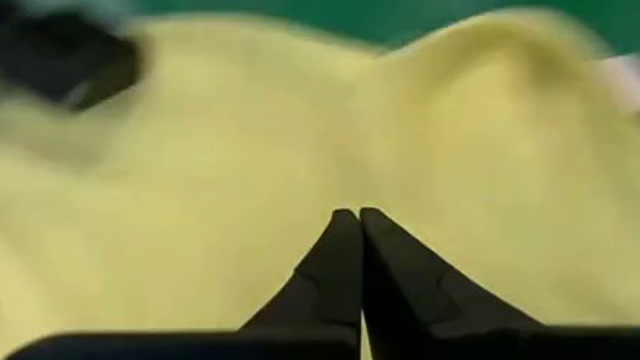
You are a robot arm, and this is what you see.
Identify the one closer to the camera: the spot at pixel x=318, y=19 or the white tag at pixel x=634, y=80.
A. the white tag at pixel x=634, y=80
B. the spot at pixel x=318, y=19
Answer: A
Identify the one closer to the camera: the spot at pixel x=395, y=269 or the spot at pixel x=150, y=12.
A. the spot at pixel x=150, y=12
B. the spot at pixel x=395, y=269
Answer: B
Identify the one closer to the camera: the spot at pixel x=84, y=77 or the spot at pixel x=172, y=0.
A. the spot at pixel x=84, y=77
B. the spot at pixel x=172, y=0
Answer: A
